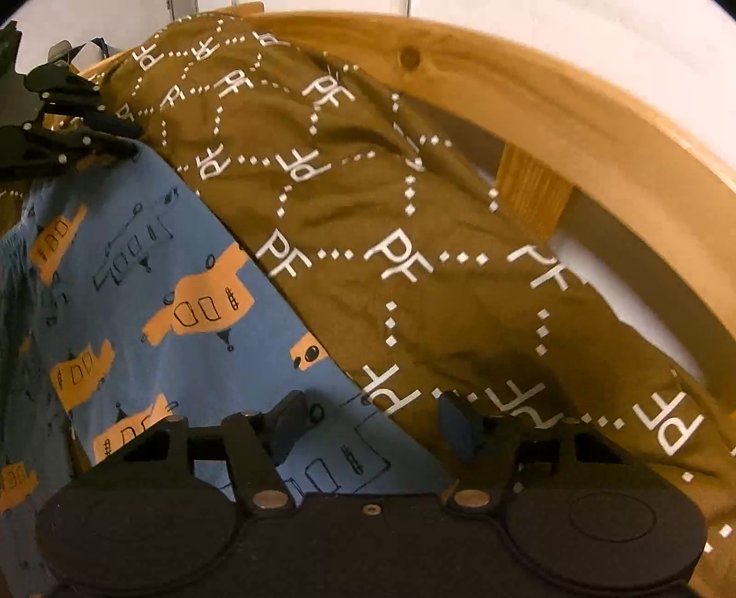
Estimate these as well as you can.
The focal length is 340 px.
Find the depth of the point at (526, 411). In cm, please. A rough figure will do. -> 14 cm
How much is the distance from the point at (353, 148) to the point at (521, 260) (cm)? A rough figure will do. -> 13 cm
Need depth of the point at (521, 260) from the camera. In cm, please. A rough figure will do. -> 16 cm
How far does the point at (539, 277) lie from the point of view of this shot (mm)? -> 151 mm
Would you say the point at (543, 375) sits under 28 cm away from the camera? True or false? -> True
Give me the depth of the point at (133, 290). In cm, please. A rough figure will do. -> 19 cm
